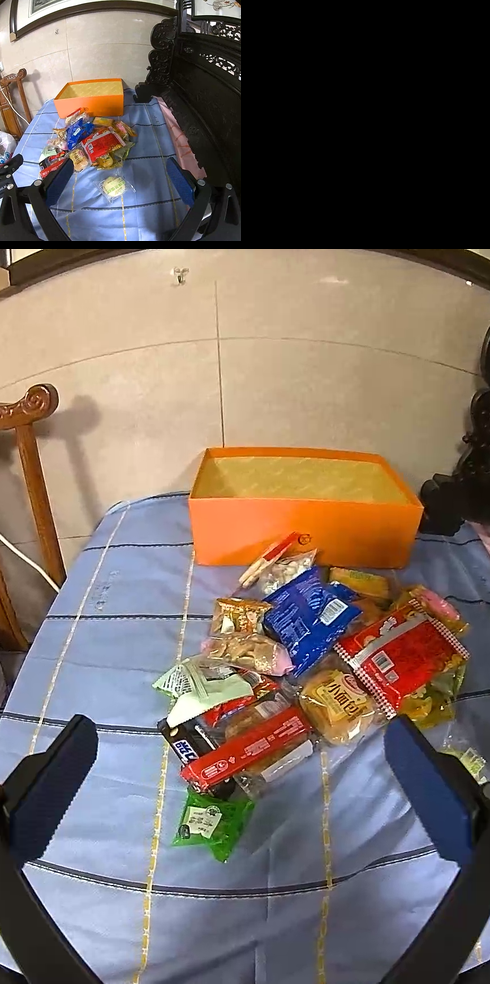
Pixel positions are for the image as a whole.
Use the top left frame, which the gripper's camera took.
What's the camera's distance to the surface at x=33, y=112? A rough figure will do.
About 0.73 m.
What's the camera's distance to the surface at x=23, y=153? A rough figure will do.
About 0.36 m.
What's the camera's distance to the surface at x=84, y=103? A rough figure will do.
About 0.47 m.
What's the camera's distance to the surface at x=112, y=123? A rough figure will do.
About 0.49 m.
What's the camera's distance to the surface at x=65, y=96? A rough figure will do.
About 0.57 m.
